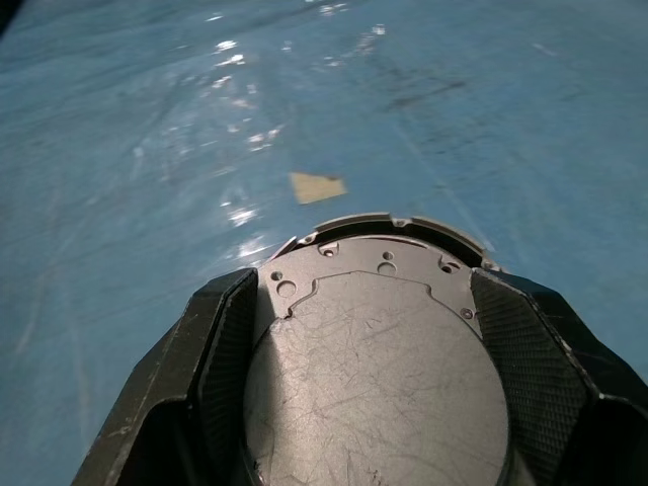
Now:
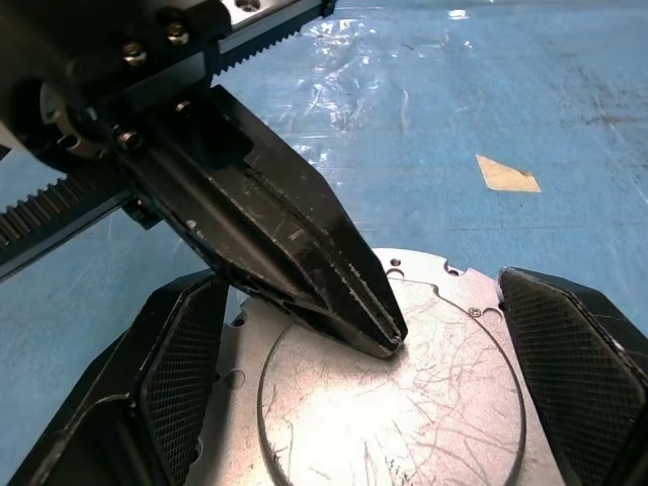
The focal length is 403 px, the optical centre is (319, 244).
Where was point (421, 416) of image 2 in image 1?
moved
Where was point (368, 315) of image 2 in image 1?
moved
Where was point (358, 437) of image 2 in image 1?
moved
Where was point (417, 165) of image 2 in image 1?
[237, 201]
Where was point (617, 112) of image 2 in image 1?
[408, 93]
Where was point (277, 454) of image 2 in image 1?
moved
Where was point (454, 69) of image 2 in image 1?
[266, 90]
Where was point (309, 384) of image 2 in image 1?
moved
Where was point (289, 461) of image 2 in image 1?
moved
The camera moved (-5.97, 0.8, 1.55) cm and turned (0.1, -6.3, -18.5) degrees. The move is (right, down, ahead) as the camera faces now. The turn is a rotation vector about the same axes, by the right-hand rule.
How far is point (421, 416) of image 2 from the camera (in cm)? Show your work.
In image 1: it moved, so can't triangulate
Depth by eye ≈ 7.9 cm
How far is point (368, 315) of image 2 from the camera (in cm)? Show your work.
In image 1: it moved, so can't triangulate
Depth by eye ≈ 8.4 cm
